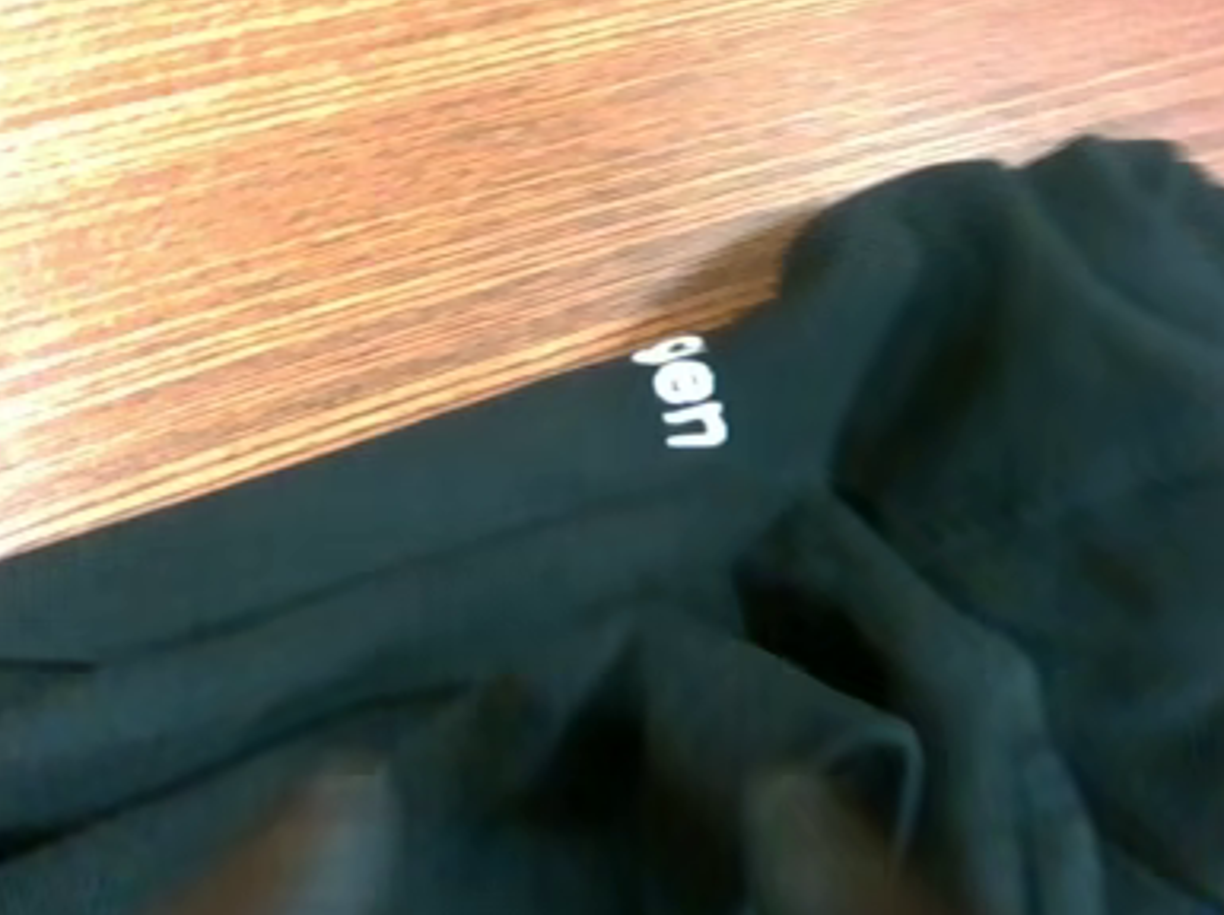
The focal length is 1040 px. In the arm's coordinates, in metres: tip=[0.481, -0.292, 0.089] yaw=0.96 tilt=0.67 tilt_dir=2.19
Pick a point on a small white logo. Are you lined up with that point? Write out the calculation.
Small white logo: pixel (694, 414)
Spot straight below the gripper: (461, 725)
Error right in the image ≈ 0.038 m
Error up in the image ≈ 0.051 m
Image right, in the arm's axes = (cos(yaw), sin(yaw)) = (cos(0.96), sin(0.96)) = (0.574, 0.819)
Image up, in the arm's axes = (-sin(yaw), cos(yaw)) = (-0.819, 0.574)
Move = error right × image right + error up × image up = 0.038 × (0.574, 0.819) + 0.051 × (-0.819, 0.574) = (-0.020, 0.060) m
Target = tip + move = (0.481, -0.292) + (-0.020, 0.060) = (0.461, -0.232) m
Distance to move = √((-0.020)² + 0.060²) = 0.063 m
Lined up (within 0.02 m)? 0.063 ≥ 0.02, so no
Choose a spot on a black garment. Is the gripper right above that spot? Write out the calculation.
Black garment: pixel (1028, 589)
Spot straight below the gripper: (461, 725)
Error right in the image ≈ 0.100 m
Error up in the image ≈ 0.023 m
Image right, in the arm's axes = (cos(yaw), sin(yaw)) = (cos(0.96), sin(0.96)) = (0.574, 0.819)
Image up, in the arm's axes = (-sin(yaw), cos(yaw)) = (-0.819, 0.574)
Move = error right × image right + error up × image up = 0.100 × (0.574, 0.819) + 0.023 × (-0.819, 0.574) = (0.039, 0.095) m
Target = tip + move = (0.481, -0.292) + (0.039, 0.095) = (0.520, -0.197) m
Distance to move = √(0.039² + 0.095²) = 0.103 m
Lined up (within 0.02 m)? 0.103 ≥ 0.02, so no
